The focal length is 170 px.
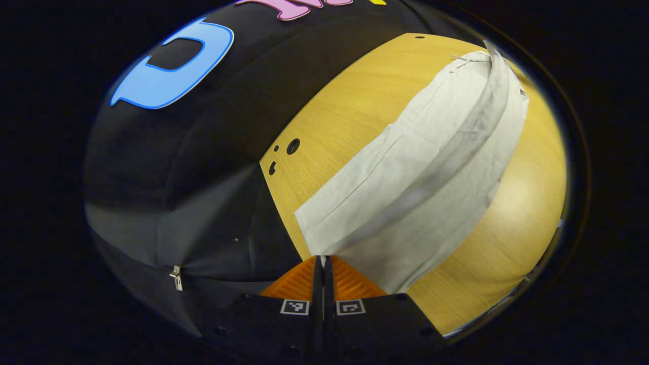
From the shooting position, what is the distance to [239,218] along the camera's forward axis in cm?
50.2

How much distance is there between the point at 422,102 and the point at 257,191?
578 mm

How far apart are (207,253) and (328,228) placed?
0.463 meters

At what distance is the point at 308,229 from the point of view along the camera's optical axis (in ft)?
0.988

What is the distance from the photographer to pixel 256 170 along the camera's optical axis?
0.566 meters

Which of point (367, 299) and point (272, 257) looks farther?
point (272, 257)

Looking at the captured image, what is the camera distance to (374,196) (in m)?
0.239

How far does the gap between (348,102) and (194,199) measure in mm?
570

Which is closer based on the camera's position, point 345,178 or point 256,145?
point 345,178

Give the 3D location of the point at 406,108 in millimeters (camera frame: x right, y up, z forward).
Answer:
(155, 165, 245)

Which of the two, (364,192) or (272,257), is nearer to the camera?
(364,192)

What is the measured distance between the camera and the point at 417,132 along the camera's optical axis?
22.1 cm

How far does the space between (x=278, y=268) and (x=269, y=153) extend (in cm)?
46.0

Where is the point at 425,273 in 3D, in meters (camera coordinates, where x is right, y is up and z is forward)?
(0.128, -0.127, 0.147)

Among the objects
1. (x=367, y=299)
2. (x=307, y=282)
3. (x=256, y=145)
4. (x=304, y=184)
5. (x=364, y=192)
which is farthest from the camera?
(x=256, y=145)

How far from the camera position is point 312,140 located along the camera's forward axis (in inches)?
16.16

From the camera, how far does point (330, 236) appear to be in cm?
26.3

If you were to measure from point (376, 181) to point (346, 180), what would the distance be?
6.1cm

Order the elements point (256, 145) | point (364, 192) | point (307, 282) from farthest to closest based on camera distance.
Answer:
point (256, 145)
point (364, 192)
point (307, 282)

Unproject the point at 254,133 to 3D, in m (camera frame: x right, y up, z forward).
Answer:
(-0.230, 0.196, 0.477)

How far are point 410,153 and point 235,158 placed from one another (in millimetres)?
511

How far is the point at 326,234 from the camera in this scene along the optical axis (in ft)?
0.887

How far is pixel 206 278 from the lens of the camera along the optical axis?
1.203 ft
